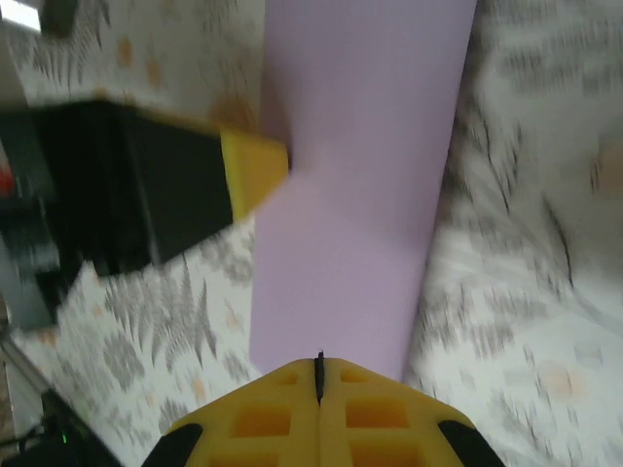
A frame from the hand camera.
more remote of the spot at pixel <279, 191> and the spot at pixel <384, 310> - The spot at pixel <279, 191>.
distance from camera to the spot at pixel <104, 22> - 25.7 centimetres.
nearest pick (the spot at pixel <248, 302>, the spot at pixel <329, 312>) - The spot at pixel <329, 312>.
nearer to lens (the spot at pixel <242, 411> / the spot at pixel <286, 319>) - The spot at pixel <242, 411>.
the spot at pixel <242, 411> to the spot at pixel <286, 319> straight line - 12.1 centimetres.
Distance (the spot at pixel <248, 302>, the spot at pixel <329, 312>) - 5.6 centimetres.
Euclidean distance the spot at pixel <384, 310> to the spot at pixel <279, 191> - 7.3 centimetres.
